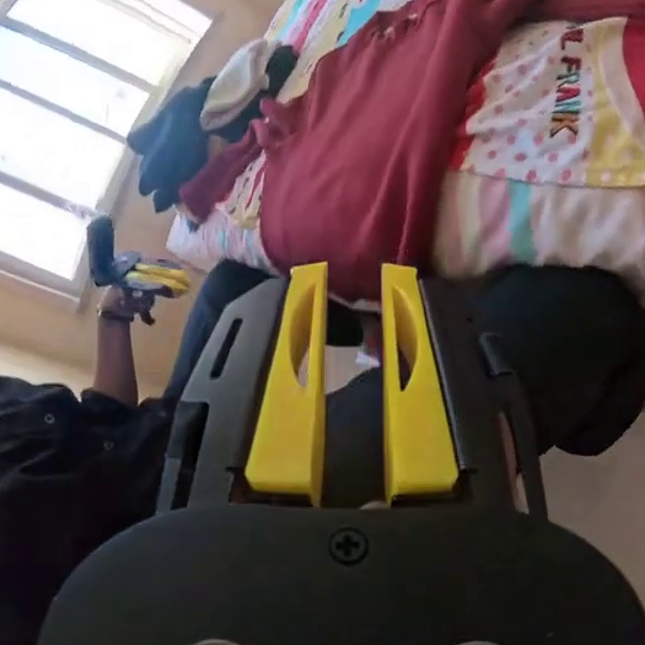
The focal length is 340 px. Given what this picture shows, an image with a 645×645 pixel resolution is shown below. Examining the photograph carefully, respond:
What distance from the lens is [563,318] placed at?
237 millimetres

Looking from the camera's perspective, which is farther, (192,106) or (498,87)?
(192,106)

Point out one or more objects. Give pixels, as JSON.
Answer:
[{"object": "window", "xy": [5, 146]}]

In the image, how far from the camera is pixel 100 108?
1706 mm

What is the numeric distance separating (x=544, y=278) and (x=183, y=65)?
2481mm

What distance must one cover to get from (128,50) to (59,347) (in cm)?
200.8

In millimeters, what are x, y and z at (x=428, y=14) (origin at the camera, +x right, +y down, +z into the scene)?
(173, -519, 414)

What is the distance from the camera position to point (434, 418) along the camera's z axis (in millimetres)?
71

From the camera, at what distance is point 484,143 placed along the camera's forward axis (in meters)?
0.29

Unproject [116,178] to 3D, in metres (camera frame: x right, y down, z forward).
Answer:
(-1.314, -0.851, 1.823)

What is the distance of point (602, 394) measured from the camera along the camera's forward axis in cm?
23.7

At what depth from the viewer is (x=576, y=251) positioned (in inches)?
9.04

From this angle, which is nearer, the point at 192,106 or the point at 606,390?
the point at 606,390

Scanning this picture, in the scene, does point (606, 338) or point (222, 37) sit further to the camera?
point (222, 37)

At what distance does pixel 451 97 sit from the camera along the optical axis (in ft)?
1.03

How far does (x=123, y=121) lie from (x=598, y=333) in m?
2.58

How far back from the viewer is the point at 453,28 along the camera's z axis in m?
0.29

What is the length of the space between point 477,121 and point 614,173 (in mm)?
161
